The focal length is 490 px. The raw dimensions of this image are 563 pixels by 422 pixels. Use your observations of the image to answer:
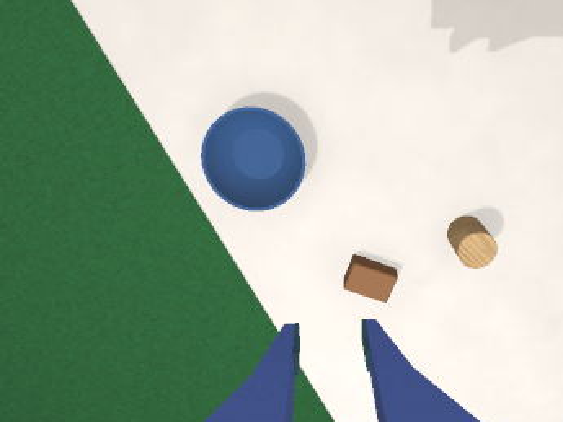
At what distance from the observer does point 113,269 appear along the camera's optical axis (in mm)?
1222

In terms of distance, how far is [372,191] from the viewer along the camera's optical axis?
0.463 m

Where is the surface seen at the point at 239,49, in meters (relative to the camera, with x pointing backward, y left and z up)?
(-0.441, 0.034, 0.136)

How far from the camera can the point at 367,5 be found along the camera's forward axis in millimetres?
418

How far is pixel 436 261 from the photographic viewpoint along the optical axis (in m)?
0.476

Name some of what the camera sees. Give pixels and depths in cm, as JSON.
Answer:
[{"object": "block", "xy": [369, 279], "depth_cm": 46.3}, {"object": "bowl", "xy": [253, 158], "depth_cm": 46.3}, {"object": "cylinder", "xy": [472, 241], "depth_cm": 41.6}]

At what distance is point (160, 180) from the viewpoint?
3.739 feet

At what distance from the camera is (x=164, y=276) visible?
3.977 feet

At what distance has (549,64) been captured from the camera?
41.2 centimetres

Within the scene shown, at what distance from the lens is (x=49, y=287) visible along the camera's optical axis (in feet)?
4.124
